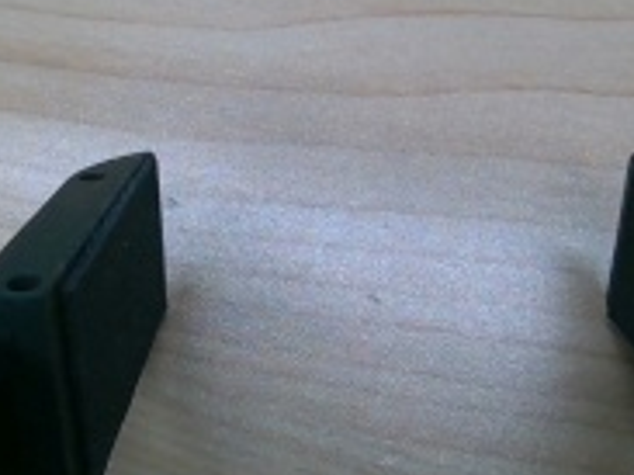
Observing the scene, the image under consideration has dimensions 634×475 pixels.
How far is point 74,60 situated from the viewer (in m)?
0.125

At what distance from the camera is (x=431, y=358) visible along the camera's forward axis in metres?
0.103

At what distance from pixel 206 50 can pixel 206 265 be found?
0.039 metres

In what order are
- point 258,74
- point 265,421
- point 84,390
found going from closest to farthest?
point 84,390, point 265,421, point 258,74

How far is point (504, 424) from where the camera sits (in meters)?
0.099

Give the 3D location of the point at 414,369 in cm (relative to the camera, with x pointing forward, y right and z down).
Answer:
(10.2, 1.3, 1.7)

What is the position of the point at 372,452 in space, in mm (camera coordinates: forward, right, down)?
(98, 7, 27)

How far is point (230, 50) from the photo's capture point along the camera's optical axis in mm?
125

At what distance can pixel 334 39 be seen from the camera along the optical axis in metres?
0.126

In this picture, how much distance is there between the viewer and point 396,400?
0.101 meters

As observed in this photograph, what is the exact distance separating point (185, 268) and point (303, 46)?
43mm

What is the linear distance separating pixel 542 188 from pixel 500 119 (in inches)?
0.53

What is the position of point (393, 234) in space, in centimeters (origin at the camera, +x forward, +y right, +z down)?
(11.1, 1.1, -0.1)

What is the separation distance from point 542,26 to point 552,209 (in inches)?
1.40

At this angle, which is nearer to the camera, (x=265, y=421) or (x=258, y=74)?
(x=265, y=421)

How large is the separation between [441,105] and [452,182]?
0.046 feet

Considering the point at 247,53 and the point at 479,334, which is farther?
the point at 247,53

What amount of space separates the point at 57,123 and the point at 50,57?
0.045ft

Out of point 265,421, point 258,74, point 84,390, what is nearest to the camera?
point 84,390

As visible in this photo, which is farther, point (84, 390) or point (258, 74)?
point (258, 74)

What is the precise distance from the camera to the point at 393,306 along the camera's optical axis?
0.106m

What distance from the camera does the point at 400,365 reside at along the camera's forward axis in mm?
103

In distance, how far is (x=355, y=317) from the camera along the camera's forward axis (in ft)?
0.346
